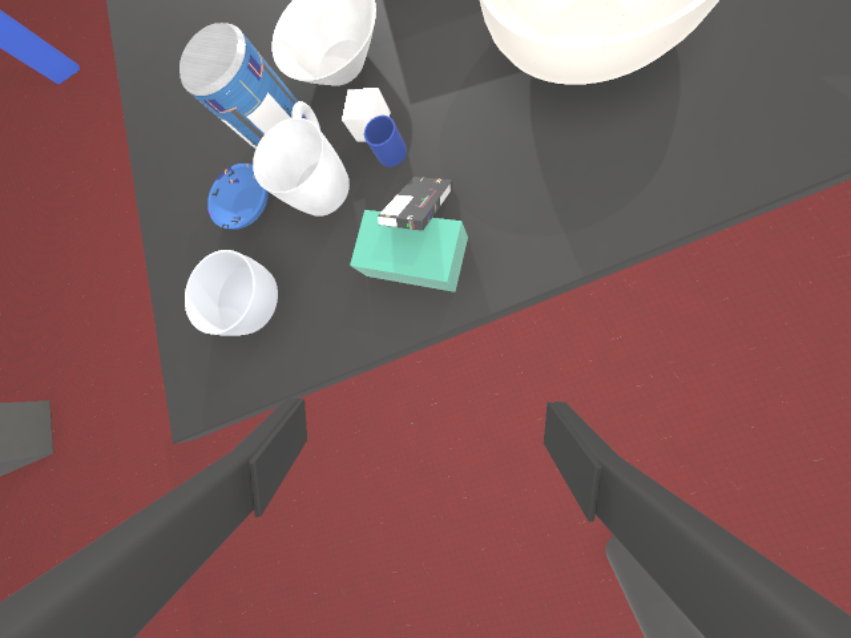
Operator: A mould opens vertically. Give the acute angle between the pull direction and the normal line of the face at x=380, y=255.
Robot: 0°
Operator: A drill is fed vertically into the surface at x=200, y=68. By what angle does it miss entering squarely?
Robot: 0°
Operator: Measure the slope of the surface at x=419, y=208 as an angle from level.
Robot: 38°
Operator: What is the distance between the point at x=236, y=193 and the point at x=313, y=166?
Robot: 4.2 in
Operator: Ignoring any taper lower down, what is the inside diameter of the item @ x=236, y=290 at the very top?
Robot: 3.3 in
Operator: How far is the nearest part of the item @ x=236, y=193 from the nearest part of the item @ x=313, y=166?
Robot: 0.9 in
